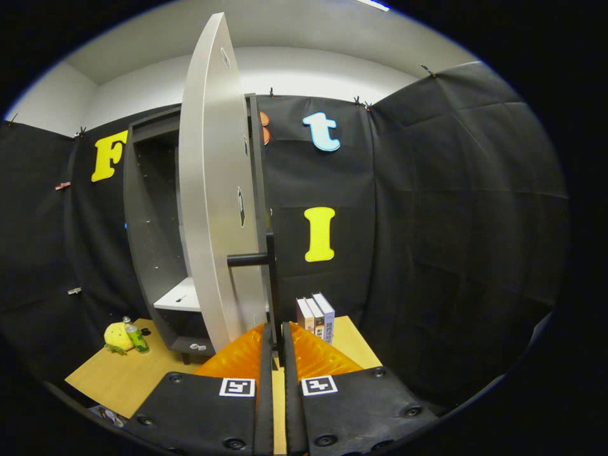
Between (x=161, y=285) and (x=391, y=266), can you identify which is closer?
(x=161, y=285)

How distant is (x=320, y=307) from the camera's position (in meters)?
0.648

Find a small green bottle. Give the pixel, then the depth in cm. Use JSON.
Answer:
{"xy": [137, 335], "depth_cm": 49.4}

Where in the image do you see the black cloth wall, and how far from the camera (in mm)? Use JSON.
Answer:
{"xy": [434, 221], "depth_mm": 777}

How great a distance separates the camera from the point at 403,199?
3.049 feet

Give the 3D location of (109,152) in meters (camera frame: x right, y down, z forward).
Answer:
(-1.067, -0.525, 0.702)

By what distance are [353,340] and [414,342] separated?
40.6 centimetres

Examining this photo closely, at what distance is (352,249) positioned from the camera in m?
1.056

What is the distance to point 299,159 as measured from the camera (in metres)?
0.963

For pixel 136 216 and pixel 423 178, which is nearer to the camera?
pixel 136 216

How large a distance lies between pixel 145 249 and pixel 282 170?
71.3 centimetres

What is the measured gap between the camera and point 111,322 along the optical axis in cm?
65.8

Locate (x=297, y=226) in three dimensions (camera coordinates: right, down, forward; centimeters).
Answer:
(-3.1, -0.9, 98.8)

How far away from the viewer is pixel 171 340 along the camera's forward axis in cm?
47.9

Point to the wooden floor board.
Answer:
(130, 373)

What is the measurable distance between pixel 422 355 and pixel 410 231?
742mm

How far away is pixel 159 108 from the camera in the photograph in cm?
75.8

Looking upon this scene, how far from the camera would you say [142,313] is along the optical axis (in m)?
0.762

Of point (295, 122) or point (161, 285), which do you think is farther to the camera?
point (295, 122)

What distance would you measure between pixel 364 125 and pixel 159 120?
3.308 feet
